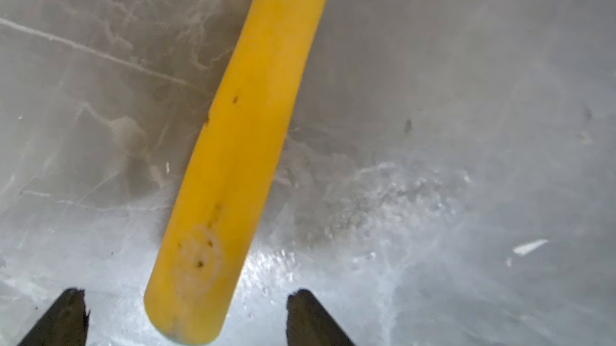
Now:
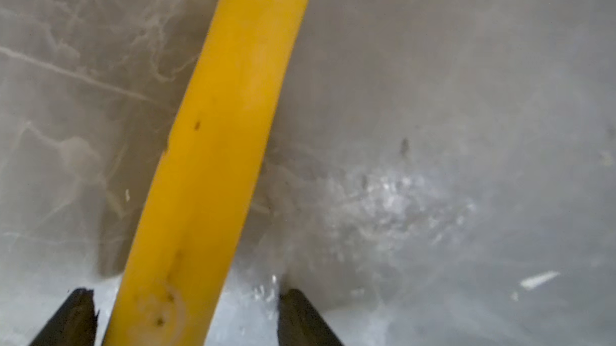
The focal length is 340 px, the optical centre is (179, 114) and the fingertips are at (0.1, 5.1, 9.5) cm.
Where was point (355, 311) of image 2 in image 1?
[365, 274]
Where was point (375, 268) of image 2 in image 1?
[383, 234]
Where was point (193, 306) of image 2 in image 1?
[228, 252]
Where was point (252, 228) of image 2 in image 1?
[275, 198]
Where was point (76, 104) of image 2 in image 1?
[128, 89]
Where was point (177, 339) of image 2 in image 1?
[214, 280]
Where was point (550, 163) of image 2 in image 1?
[536, 142]
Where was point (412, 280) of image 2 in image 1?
[417, 246]
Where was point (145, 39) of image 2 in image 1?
[188, 33]
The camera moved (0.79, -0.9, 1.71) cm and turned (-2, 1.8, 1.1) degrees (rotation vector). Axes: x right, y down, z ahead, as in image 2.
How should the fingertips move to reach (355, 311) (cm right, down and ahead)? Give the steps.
Same point in image 1: (365, 274)
Lens distortion: small
With the camera's turn undone = (365, 274) rotated by (2, -1.8, -1.1) degrees = (351, 254)
Parallax in y = 254 − 311 = -57 px
Pixels from centre = 254 − 114 = 140 px
Depth = (focal length × move down − pixels from centre × move ahead) / parallax = (340 × (-0.9) − 140 × 1.71) / (-57) = (-306 − 239.4) / (-57) = -545.4 / (-57) = 9.6 cm
Right of the camera ≈ 4.9 cm
Down from the camera ≈ 5.2 cm
From the fingertips = (right, down, depth) − fingertips = (4.9, 5.2, 9.6) − (0.1, 5.1, 9.5) = (4.8, 0.1, 0.1) cm
Would closing now pinch that exact spot? maybe
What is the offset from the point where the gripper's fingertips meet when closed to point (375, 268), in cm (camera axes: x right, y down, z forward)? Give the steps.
Same point in image 1: (383, 234)
Lens distortion: small
With the camera's turn undone = (383, 234) rotated by (2, -1.8, -1.1) degrees = (369, 215)
Parallax in y = 215 − 268 = -53 px
Pixels from centre = 215 − 114 = 101 px
Depth = (focal length × move down − pixels from centre × move ahead) / parallax = (340 × (-0.9) − 101 × 1.71) / (-53) = (-306 − 172.71) / (-53) = -478.71 / (-53) = 9.0 cm
Right of the camera ≈ 5.2 cm
Down from the camera ≈ 3.8 cm
From the fingertips = (right, down, depth) − fingertips = (5.2, 3.8, 9.0) − (0.1, 5.1, 9.5) = (5.1, -1.3, -0.5) cm
Would closing now pinch that exact spot? no
